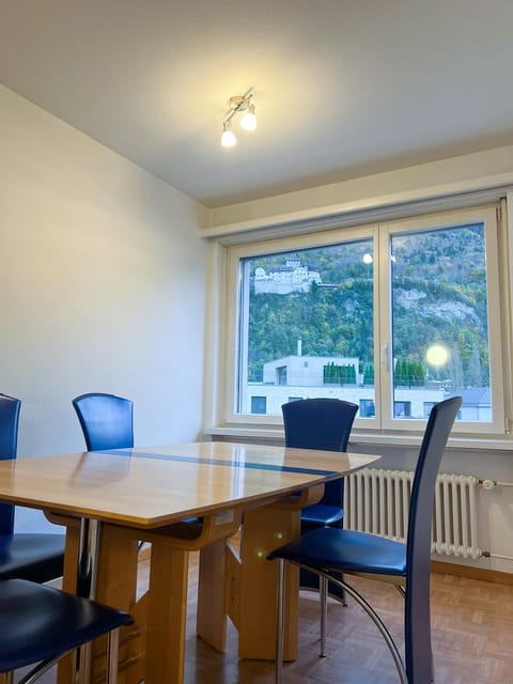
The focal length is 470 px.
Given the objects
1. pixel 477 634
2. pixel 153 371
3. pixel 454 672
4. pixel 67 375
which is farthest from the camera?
pixel 153 371

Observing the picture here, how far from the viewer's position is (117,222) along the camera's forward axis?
296 centimetres

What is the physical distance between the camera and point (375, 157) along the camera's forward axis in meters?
2.99

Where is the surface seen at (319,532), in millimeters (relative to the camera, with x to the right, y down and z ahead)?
(232, 707, 1749)

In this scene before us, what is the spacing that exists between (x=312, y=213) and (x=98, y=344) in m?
1.69

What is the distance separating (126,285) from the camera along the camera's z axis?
3016 millimetres

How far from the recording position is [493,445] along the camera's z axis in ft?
8.69

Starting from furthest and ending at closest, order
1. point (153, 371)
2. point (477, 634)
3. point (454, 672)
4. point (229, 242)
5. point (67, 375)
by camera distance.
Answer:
point (229, 242)
point (153, 371)
point (67, 375)
point (477, 634)
point (454, 672)

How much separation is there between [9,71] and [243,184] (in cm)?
161

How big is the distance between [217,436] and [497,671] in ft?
7.71

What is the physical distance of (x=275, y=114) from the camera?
2.54 metres

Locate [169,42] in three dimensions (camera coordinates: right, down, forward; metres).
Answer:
(-0.38, -1.29, 2.03)

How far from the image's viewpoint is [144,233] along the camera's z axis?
3.19 meters

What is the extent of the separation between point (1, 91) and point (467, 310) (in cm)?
287

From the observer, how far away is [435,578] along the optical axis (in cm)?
270

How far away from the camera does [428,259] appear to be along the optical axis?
3152 millimetres

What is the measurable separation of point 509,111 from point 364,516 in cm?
245

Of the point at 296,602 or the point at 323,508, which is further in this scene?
the point at 323,508

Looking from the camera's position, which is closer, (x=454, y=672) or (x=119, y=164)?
(x=454, y=672)

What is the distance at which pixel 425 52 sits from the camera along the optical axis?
208 centimetres

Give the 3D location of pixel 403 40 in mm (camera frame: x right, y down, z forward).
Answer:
(623, -1280, 2002)

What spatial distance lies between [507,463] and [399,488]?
24.5 inches

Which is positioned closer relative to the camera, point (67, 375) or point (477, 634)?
point (477, 634)
